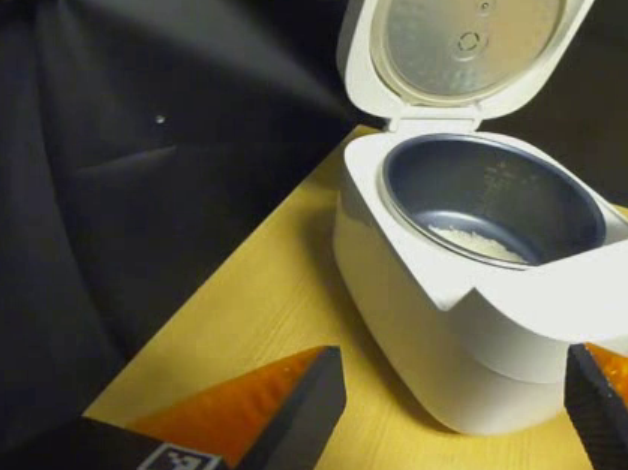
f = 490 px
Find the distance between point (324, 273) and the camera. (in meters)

Roughly 0.485 m.

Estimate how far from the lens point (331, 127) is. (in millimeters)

The camera is 777 mm from point (331, 127).

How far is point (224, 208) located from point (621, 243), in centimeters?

My estimate is 65.9 cm.

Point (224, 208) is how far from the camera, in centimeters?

The camera is 82.2 cm from point (224, 208).

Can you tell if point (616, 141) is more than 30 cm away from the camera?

Yes.

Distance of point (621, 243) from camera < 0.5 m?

Yes.

